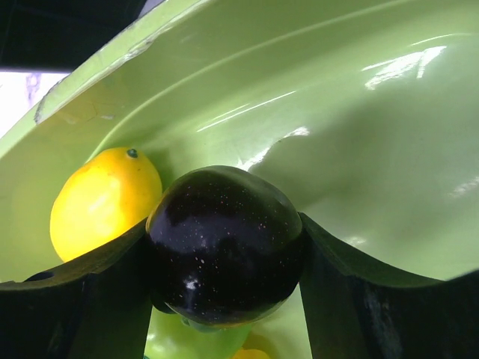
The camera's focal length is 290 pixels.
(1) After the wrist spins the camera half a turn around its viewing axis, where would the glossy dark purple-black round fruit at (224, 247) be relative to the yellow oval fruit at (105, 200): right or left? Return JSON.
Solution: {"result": "left"}
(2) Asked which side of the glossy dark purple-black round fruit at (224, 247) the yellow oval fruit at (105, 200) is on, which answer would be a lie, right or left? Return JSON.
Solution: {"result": "right"}
